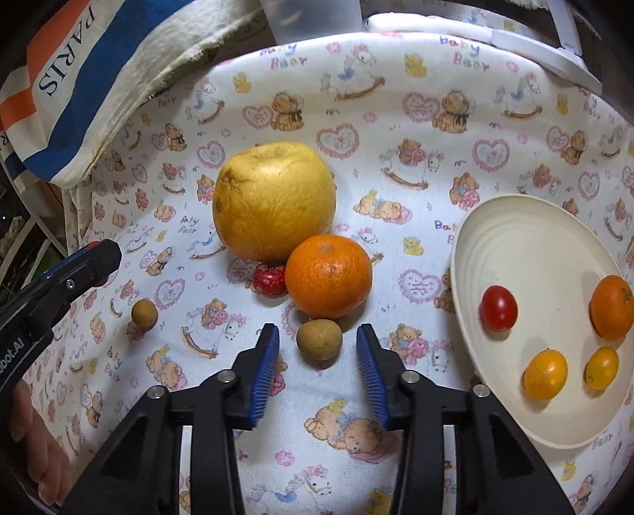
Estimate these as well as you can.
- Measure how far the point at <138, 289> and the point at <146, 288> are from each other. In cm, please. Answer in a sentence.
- The estimated distance from the point at <146, 288> to the point at <138, 289> is 1.2 centimeters.
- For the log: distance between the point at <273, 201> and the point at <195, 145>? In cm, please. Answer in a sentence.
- The straight-line distance between the point at <273, 201> and the point at <195, 145> is 15.7 centimeters.
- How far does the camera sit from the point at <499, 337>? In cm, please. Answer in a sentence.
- From the lens, the point at <499, 337> is about 11.1 centimeters away.
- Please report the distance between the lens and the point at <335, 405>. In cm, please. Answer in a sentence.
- Looking through the camera, the point at <335, 405> is about 11.5 centimeters away.
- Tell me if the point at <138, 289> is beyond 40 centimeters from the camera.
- no
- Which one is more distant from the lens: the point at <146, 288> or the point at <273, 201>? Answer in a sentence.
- Out of the point at <146, 288> and the point at <273, 201>, the one further from the camera is the point at <146, 288>.
